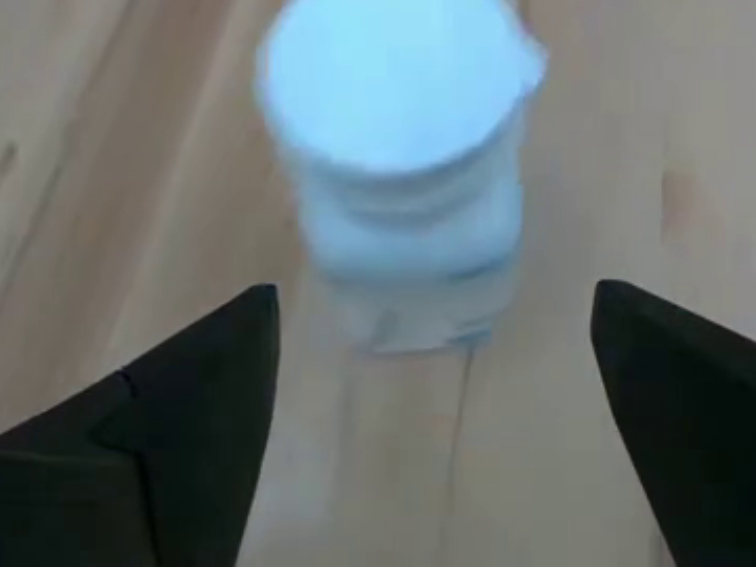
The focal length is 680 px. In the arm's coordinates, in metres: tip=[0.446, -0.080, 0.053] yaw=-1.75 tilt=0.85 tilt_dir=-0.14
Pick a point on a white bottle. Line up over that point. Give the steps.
White bottle: at (397, 145)
Spot straight below the gripper: (428, 392)
Gap right in the image ≈ -0.004 m
Gap up in the image ≈ 0.013 m
Image right, in the arm's axes = (cos(yaw), sin(yaw)) = (cos(-1.75), sin(-1.75)) = (-0.178, -0.984)
Image up, in the arm's axes = (-sin(yaw), cos(yaw)) = (0.984, -0.178)
Move = gap right * image right + gap up * image up = -0.004 * (-0.178, -0.984) + 0.013 * (0.984, -0.178) = (0.014, 0.002) m
New position = tip + move = (0.446, -0.080) + (0.014, 0.002) = (0.460, -0.078) m
Distance to move = sqrt(0.014^2 + 0.002^2) = 0.014 m
Lined up to begin with (within 0.02 m)? 0.014 < 0.02, so yes
